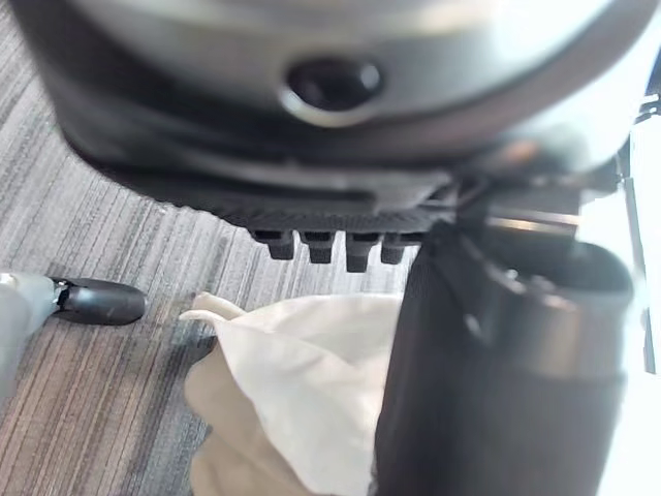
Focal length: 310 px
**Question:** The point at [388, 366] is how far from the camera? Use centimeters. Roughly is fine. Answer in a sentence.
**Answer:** It's roughly 7 cm from the lens.

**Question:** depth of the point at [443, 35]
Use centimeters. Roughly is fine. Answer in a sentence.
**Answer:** I'd estimate 4 cm.

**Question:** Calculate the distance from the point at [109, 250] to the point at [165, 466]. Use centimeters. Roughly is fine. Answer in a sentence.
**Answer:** It's about 39 cm.

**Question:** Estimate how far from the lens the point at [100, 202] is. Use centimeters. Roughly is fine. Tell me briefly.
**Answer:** Somewhere near 53 cm.

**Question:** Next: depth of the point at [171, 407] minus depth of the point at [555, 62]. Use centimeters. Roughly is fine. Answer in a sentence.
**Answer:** The point at [171, 407] sits 51 cm further back.

